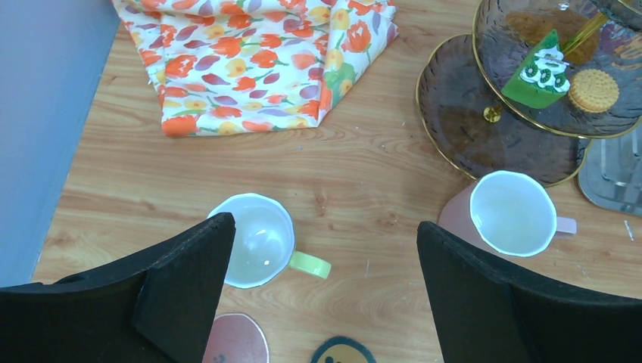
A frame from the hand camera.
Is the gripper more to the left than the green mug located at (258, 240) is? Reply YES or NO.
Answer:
NO.
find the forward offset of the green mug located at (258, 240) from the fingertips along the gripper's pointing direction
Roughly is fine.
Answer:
5 in.
